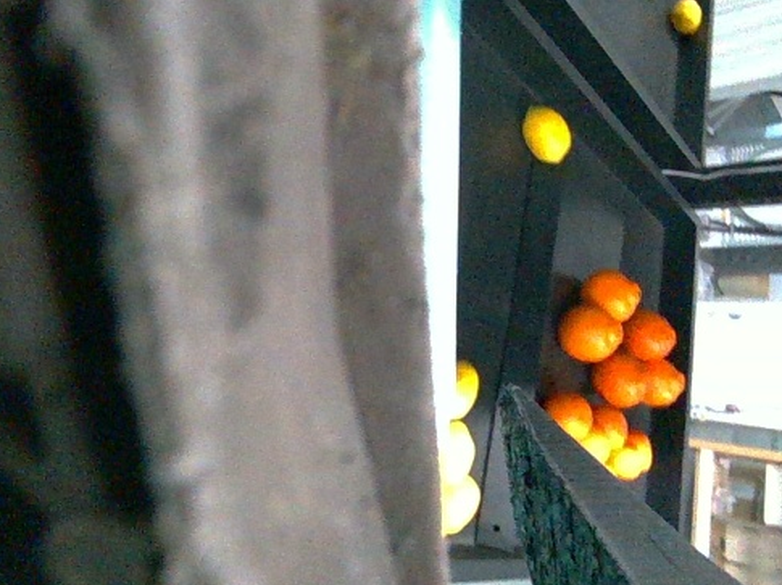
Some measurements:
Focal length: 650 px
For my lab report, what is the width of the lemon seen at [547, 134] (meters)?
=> About 0.068 meters, judging by the image.
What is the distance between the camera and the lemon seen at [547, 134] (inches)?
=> I'd estimate 35.8 inches.
